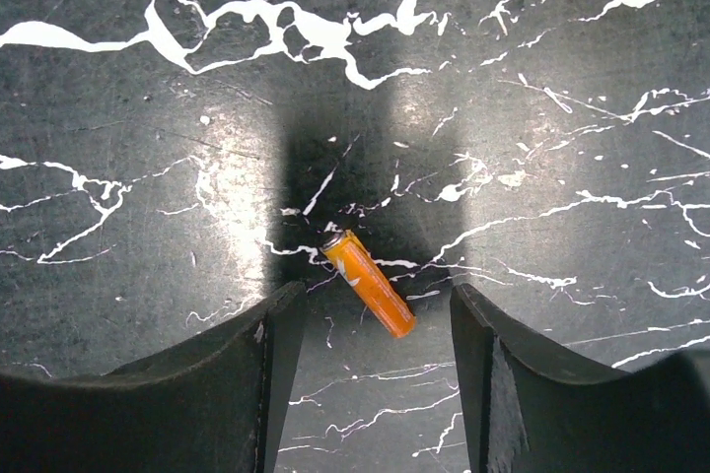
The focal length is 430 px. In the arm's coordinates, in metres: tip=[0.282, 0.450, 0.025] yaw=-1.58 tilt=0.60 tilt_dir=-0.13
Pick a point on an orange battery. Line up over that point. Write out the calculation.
Orange battery: at (343, 250)
Going straight down, the gripper lands at: (375, 291)
Gap right in the image ≈ -0.011 m
Gap up in the image ≈ 0.016 m
Image right, in the arm's axes = (cos(yaw), sin(yaw)) = (cos(-1.58), sin(-1.58)) = (-0.009, -1.000)
Image up, in the arm's axes = (-sin(yaw), cos(yaw)) = (1.000, -0.009)
Move = gap right × image right + gap up × image up = -0.011 × (-0.009, -1.000) + 0.016 × (1.000, -0.009) = (0.016, 0.011) m
New position = tip + move = (0.282, 0.450) + (0.016, 0.011) = (0.298, 0.461) m
Length of the move = √(0.016² + 0.011²) = 0.019 m
Lined up to begin with (within 0.02 m)? 0.019 < 0.02, so yes
